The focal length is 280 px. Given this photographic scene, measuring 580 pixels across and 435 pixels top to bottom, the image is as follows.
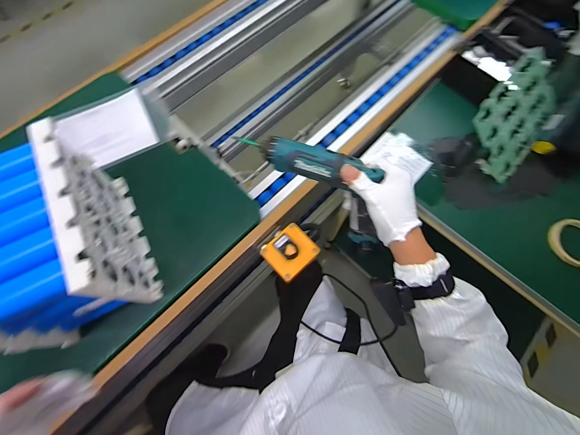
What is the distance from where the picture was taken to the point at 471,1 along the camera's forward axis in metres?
0.890

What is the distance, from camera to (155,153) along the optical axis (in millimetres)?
529

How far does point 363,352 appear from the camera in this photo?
0.500 m

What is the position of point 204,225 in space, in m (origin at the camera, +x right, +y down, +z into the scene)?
(-0.157, 0.014, 0.508)

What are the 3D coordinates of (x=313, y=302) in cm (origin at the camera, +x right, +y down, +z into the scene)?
(5.0, 18.2, 58.8)

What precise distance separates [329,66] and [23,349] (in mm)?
1274

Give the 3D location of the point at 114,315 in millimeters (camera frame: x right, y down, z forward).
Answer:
(-275, 154, 433)

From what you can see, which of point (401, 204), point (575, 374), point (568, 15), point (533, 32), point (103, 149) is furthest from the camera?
point (575, 374)

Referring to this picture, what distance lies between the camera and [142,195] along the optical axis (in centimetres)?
51.2

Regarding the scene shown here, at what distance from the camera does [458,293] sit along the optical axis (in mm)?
359

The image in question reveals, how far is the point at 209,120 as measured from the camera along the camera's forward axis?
62.83 inches

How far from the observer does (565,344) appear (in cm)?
110.1

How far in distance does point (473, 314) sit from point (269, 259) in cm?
29.9

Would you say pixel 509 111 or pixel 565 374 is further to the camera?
pixel 565 374

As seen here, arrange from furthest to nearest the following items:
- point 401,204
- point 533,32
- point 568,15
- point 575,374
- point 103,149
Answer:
point 575,374 → point 568,15 → point 533,32 → point 103,149 → point 401,204

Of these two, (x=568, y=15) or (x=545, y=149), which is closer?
(x=545, y=149)

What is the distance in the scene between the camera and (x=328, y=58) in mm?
1174

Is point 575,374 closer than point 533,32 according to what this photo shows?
No

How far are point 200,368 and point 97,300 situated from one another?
50.6 cm

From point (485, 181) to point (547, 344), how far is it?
1.089 metres

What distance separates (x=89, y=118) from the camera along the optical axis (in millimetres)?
573

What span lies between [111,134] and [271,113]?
0.667m

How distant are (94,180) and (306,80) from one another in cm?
95.5
